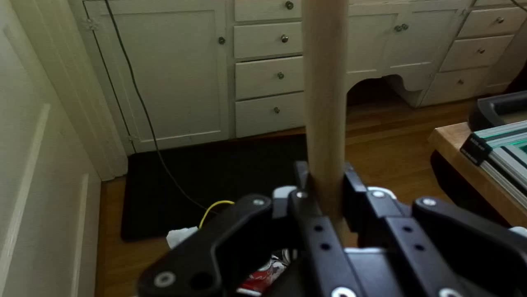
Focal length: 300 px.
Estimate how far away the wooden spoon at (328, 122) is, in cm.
12.8
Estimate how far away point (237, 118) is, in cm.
160.9
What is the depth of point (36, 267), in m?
0.770
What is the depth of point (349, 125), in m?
1.864
